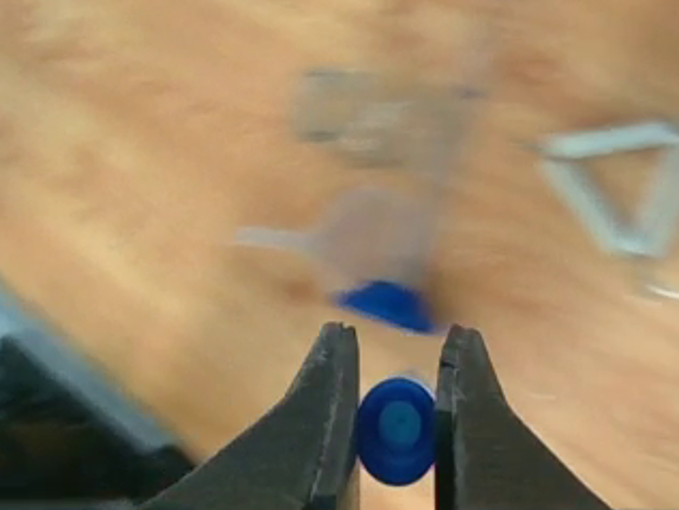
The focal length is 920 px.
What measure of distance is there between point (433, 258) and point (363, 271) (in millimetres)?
41

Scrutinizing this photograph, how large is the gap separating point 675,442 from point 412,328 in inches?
5.16

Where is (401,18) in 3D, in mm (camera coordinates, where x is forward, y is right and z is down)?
(472, 33, -122)

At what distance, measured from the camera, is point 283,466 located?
8.9 centimetres

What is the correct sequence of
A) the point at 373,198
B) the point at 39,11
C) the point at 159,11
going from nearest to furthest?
the point at 373,198 < the point at 159,11 < the point at 39,11

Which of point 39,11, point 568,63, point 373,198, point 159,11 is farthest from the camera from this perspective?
point 39,11

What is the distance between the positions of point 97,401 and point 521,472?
516 mm

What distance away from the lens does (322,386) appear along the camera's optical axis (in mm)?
114

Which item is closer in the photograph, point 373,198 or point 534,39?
point 534,39

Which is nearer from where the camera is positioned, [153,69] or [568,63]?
[568,63]

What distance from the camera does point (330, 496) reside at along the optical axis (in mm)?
82

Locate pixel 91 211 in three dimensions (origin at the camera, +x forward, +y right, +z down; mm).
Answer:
(591, -151, -28)

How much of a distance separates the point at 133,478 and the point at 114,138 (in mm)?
204

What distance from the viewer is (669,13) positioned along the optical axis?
0.40 meters

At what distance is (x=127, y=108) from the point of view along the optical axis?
1.894 feet

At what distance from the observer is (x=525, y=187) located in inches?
16.97

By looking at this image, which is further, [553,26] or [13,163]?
[13,163]

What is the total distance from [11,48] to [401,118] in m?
0.31

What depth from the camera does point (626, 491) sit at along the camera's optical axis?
0.40 meters

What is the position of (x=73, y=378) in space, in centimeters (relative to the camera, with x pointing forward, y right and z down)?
(58.5, -15.9, 7.4)

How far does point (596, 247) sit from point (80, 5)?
1.228ft

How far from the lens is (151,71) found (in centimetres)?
56.8

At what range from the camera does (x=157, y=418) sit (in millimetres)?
554
